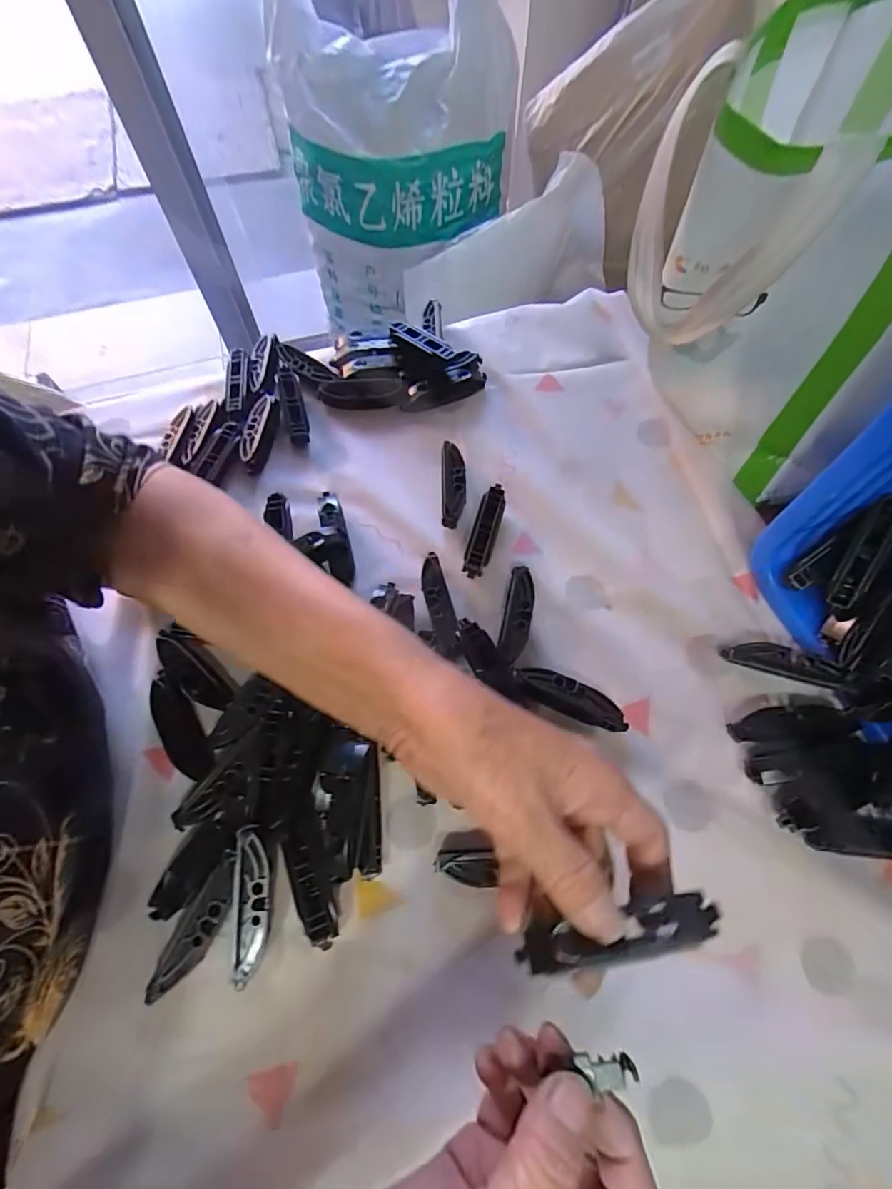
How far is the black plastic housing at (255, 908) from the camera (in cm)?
28.7
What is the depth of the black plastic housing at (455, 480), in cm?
42.0
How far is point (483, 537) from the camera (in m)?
0.385
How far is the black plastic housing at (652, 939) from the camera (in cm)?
20.4
